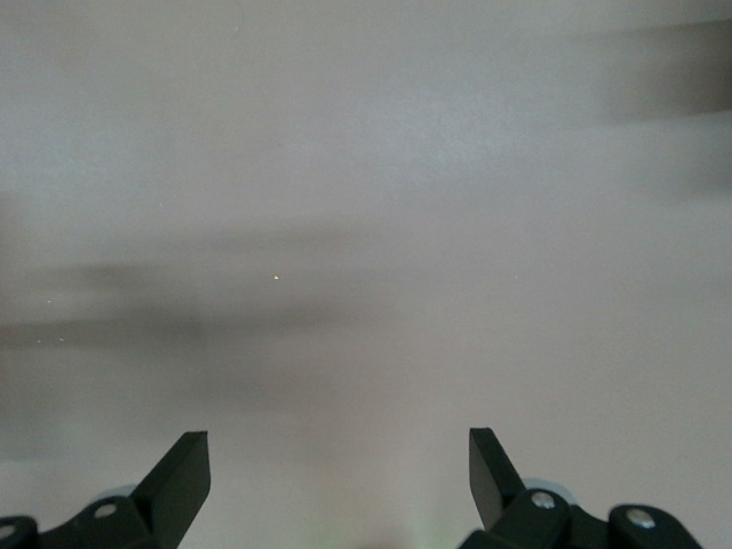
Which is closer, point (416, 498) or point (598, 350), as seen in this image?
point (598, 350)

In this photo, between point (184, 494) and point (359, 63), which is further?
point (359, 63)

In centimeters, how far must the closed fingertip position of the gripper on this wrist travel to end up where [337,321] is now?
43.9

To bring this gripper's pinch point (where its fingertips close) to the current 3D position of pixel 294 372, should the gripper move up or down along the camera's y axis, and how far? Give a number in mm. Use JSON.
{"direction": "down", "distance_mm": 75}

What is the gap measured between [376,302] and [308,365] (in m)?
0.133

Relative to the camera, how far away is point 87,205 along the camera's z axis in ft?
1.886

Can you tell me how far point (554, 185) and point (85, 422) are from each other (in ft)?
2.422

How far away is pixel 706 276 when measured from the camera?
57.1 cm

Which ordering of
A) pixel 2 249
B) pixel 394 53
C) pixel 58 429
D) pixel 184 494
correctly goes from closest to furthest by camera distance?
pixel 184 494, pixel 394 53, pixel 2 249, pixel 58 429

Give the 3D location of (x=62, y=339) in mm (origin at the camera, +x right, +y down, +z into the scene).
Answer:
(-433, 89, 619)

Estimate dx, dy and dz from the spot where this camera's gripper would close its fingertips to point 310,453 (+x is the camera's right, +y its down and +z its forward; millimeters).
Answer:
(-75, 202, 487)

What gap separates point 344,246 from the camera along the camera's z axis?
0.578 m

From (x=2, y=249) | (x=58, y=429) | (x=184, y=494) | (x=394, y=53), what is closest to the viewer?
(x=184, y=494)

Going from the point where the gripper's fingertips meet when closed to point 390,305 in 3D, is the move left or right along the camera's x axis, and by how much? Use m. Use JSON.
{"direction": "right", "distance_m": 0.040}

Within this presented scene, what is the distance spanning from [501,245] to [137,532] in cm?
53.7

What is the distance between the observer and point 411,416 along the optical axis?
0.631 meters

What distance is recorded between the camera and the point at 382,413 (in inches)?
24.88

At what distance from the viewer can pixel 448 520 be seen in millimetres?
671

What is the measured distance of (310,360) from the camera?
616mm

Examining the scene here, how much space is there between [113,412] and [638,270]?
759 millimetres

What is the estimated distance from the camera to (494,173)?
1.806ft

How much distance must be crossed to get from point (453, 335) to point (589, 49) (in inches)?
15.17

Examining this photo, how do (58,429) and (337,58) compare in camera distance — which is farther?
(58,429)

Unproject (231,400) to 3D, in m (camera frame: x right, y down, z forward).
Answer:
(-0.197, 0.179, 0.635)

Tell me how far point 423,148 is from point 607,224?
0.255m

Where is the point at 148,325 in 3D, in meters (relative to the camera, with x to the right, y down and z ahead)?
(-0.307, 0.068, 0.612)

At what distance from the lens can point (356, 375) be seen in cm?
61.9
